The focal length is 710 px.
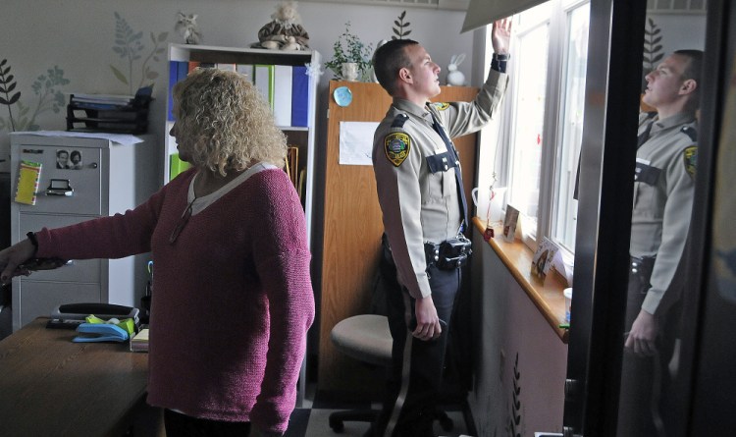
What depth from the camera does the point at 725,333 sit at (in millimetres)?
411

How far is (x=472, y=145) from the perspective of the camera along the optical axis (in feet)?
11.7

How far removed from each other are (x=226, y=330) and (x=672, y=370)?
1.19 metres

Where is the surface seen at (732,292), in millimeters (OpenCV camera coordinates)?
(207, 42, 404)

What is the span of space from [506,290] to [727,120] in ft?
7.45

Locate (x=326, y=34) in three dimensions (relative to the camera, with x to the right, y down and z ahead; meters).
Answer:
(-0.23, -1.00, 3.88)

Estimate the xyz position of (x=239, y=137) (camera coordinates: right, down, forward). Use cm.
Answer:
(-28, -18, 158)

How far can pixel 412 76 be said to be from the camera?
98.8 inches

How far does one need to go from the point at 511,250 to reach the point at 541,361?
0.73 meters

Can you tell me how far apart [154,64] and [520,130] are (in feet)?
6.72

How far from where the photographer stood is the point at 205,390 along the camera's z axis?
155cm

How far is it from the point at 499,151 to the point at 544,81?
29.6 inches

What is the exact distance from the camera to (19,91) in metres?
3.92

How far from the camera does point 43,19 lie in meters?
3.87

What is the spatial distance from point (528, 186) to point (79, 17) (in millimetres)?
2590

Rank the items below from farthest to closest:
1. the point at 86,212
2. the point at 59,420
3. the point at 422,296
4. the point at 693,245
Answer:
the point at 86,212 > the point at 422,296 > the point at 59,420 > the point at 693,245

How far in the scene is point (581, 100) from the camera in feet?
7.26

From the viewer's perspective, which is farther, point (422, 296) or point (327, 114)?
point (327, 114)

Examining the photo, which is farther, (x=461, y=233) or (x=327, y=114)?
(x=327, y=114)

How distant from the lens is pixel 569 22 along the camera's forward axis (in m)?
2.36

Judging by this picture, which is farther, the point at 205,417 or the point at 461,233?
the point at 461,233

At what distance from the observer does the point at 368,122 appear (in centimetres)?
346

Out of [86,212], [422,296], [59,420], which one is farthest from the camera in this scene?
[86,212]
